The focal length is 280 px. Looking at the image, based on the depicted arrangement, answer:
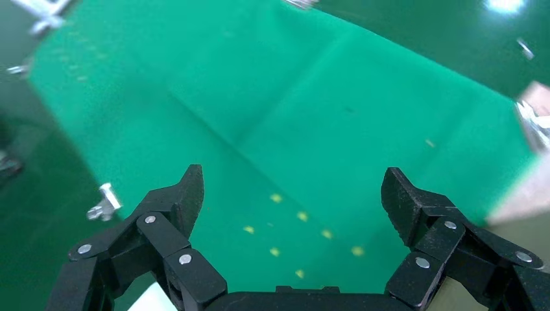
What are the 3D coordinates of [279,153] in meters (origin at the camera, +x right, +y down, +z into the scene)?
(0.004, -0.008, 0.518)

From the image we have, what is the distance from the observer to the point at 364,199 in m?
0.448

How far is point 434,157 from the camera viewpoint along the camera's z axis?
16.86 inches

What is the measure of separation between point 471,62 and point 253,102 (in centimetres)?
37.9

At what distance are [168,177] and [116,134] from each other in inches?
8.10

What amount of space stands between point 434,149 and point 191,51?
1.798 feet

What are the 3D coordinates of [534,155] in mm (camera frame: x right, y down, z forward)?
(357, -5, 389)

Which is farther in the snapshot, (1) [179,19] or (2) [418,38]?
(1) [179,19]

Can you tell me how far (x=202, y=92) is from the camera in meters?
0.613

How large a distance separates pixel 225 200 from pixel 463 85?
44.5cm

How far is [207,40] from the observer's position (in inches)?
25.43

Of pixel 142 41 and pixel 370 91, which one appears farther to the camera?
pixel 142 41

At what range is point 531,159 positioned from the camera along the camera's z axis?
0.388 metres

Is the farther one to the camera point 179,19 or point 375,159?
point 179,19

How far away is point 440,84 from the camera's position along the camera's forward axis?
0.453m

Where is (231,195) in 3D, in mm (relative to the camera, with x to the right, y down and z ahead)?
(-84, 70, 531)

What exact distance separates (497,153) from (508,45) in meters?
0.179

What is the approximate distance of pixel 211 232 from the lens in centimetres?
52.7

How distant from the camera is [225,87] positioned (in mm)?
595

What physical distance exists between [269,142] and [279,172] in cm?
6.1

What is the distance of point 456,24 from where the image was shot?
0.477 metres
